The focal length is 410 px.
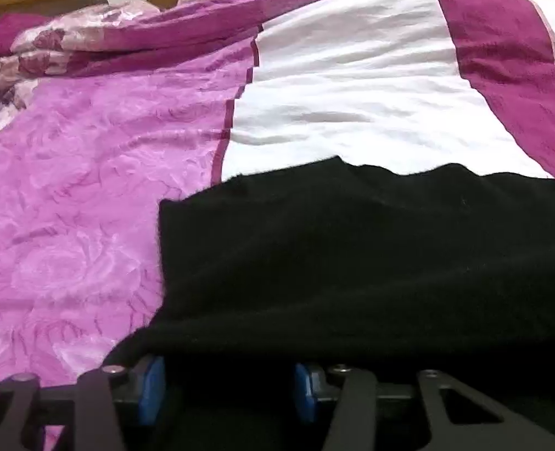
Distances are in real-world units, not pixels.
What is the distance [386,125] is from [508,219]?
0.185 meters

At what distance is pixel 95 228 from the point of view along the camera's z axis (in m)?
0.261

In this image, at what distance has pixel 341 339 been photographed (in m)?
0.118

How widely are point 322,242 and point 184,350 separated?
9.4cm

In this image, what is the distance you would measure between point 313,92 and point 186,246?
318 millimetres

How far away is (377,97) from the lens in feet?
1.455

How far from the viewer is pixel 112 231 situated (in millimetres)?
257

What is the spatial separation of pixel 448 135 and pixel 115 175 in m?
0.313

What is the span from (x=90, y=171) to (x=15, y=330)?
0.212m

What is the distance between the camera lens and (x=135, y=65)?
68.9cm

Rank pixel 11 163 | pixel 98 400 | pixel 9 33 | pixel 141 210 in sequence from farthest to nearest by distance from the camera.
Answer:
pixel 9 33
pixel 11 163
pixel 141 210
pixel 98 400

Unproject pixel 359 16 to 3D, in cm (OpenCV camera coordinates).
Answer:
(13.2, -31.6, 55.3)

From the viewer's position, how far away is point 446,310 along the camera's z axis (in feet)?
0.409

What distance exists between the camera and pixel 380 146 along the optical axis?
13.98 inches

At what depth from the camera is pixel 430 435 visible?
0.221 feet

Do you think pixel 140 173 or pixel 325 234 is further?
pixel 140 173

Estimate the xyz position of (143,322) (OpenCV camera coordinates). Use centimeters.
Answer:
(-6.3, 4.6, 18.2)

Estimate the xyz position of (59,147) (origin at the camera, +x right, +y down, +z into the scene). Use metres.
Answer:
(-0.252, -0.096, 0.424)

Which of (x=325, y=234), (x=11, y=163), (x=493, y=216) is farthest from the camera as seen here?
(x=11, y=163)

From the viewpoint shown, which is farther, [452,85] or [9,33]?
[9,33]

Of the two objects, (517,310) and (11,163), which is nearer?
(517,310)

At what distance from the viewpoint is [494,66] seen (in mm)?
487

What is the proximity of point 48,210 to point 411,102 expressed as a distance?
0.385m
